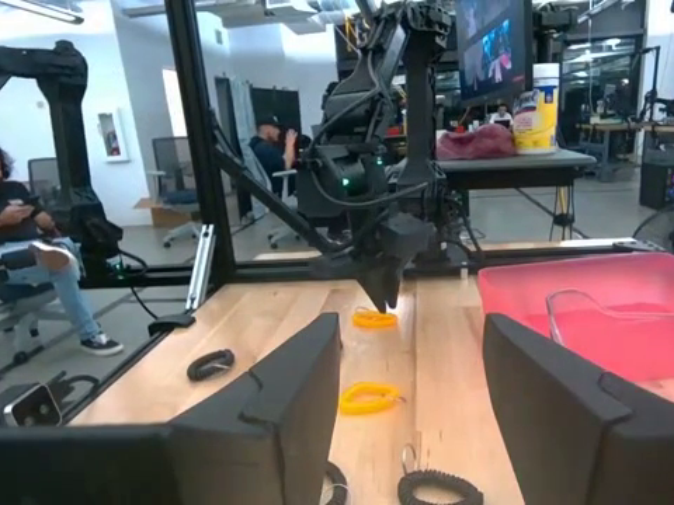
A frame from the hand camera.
Looking through the camera, the spot at pixel 207,403 is about 7 cm away.
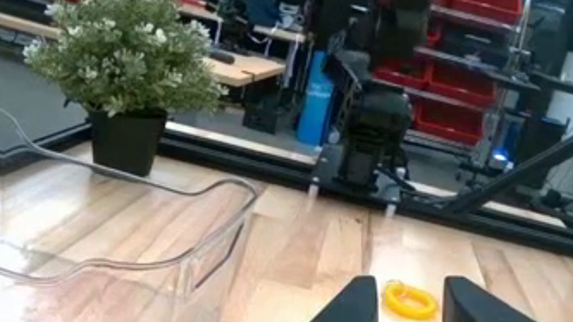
Looking through the camera, the spot at pixel 511,179 is about 75 cm away.
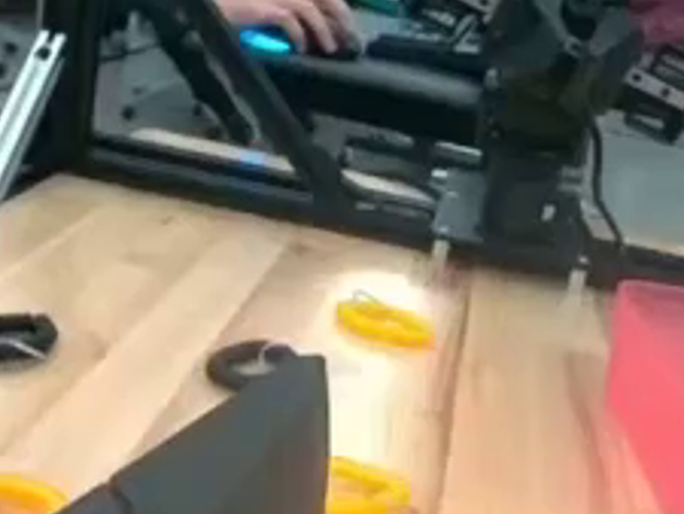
Looking through the camera, the spot at pixel 342,50 is about 117 cm away.
